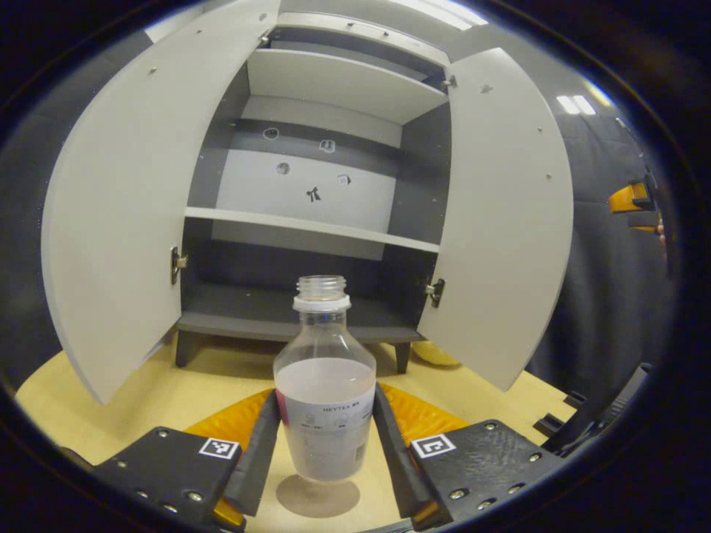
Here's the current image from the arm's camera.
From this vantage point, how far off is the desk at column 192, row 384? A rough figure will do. 284 mm
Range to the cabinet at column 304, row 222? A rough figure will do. 367 mm
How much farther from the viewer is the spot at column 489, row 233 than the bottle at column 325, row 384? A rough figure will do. 246 mm
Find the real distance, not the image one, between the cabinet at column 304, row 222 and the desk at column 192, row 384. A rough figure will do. 373 mm
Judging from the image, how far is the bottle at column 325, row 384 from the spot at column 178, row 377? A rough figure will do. 375 mm
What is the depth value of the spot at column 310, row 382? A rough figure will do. 104 mm
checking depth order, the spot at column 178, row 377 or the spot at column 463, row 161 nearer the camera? the spot at column 178, row 377
